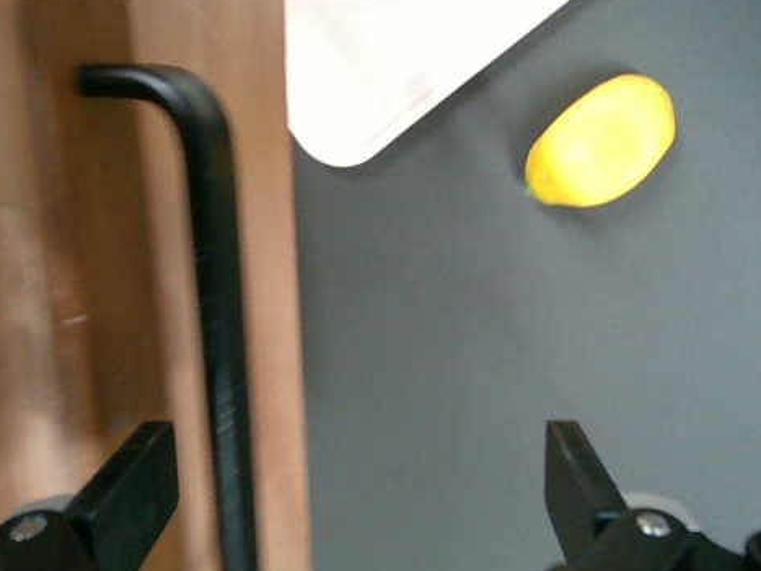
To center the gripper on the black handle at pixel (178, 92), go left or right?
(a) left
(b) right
a
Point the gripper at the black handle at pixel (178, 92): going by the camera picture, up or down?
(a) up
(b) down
a
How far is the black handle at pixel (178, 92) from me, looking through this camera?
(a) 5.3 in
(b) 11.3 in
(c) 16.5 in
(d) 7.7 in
a
